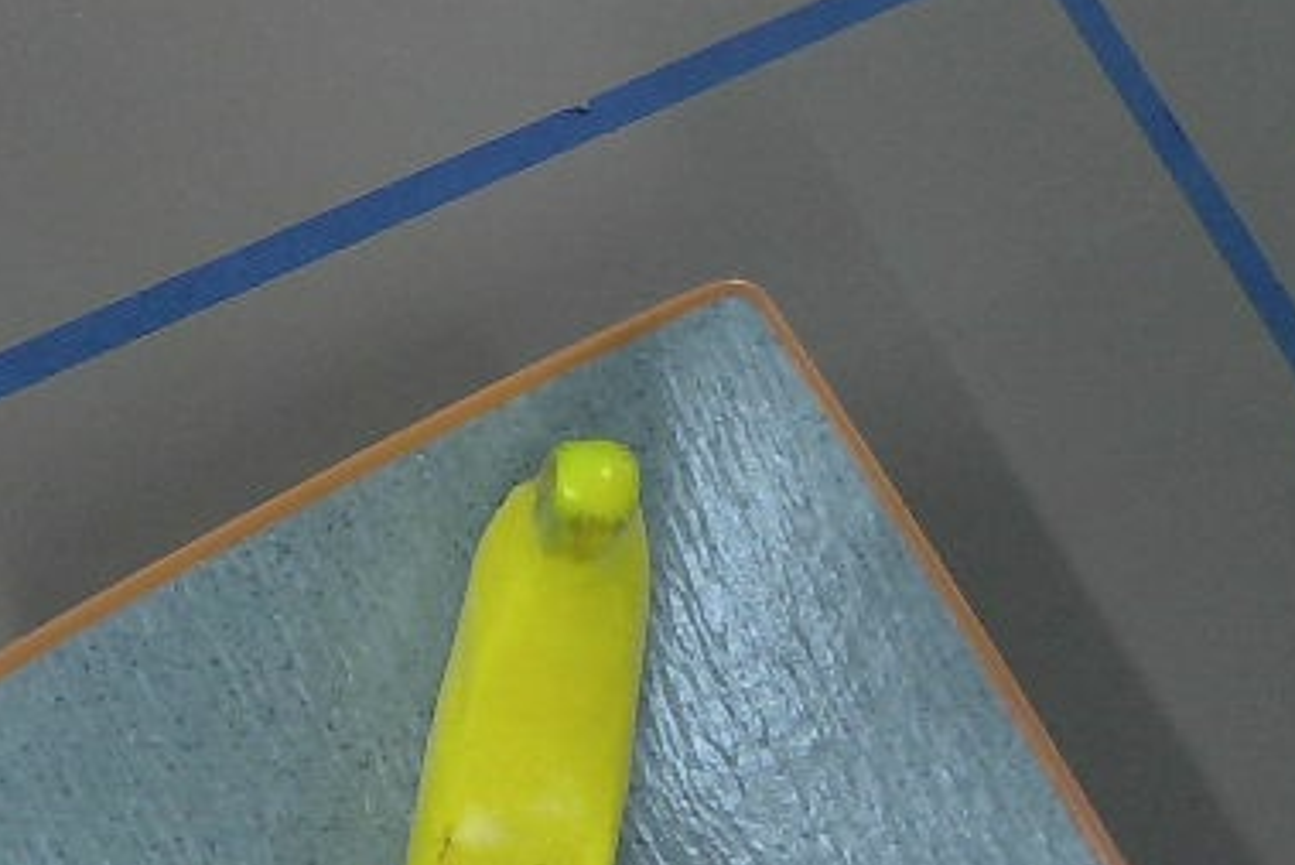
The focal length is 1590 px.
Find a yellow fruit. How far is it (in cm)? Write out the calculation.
Location: (531, 736)
Endpoints: (435, 724), (630, 759)
Size in pixels = √((630 - 435)² + (759 - 724)²) = 198 px
Real size ≈ 3.4 cm
Depth = focal length · real size / size in pixels = 1590 · 3.4 / 198 = 27.3 cm
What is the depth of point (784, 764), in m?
0.299
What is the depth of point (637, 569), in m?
0.269
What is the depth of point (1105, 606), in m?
0.372
